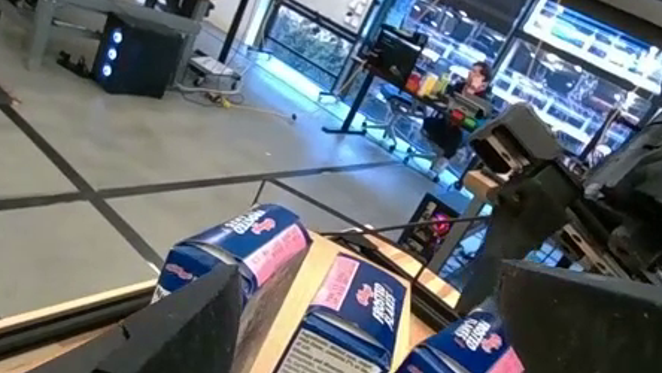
Operator: The distance from the gripper fingertips to the small blue cardboard cereal box located at (334,366) is what (millimeters)?
Robot: 107
